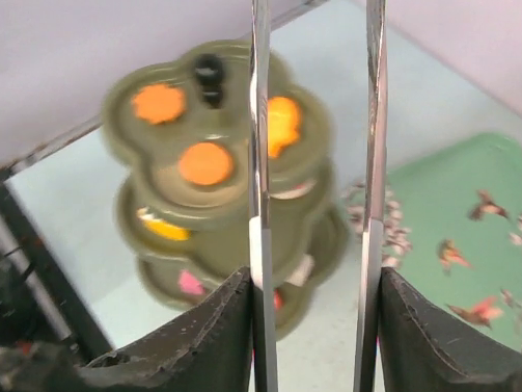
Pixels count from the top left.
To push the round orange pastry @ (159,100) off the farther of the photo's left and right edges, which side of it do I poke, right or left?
left
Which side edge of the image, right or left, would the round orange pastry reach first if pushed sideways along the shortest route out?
left
